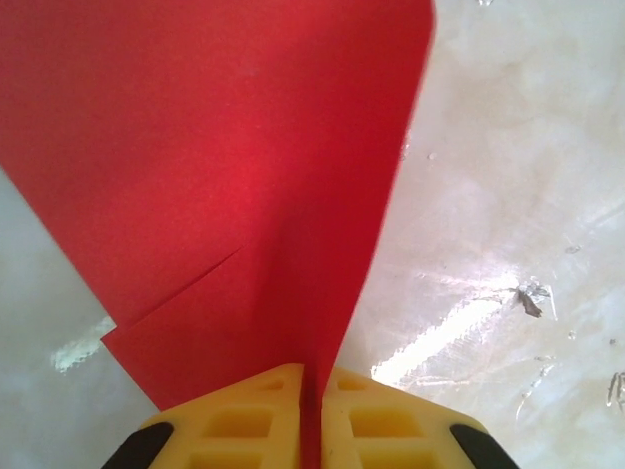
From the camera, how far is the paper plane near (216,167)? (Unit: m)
Looks like 0.089 metres.
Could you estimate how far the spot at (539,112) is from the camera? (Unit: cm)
10.2 centimetres or so.
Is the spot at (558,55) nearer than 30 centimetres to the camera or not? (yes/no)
Yes
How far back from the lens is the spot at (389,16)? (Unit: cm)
Maybe 9.5 centimetres.
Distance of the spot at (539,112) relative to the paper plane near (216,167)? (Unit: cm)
Roughly 8.4 centimetres.
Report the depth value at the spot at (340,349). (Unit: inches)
Roughly 3.8 inches from the viewpoint.
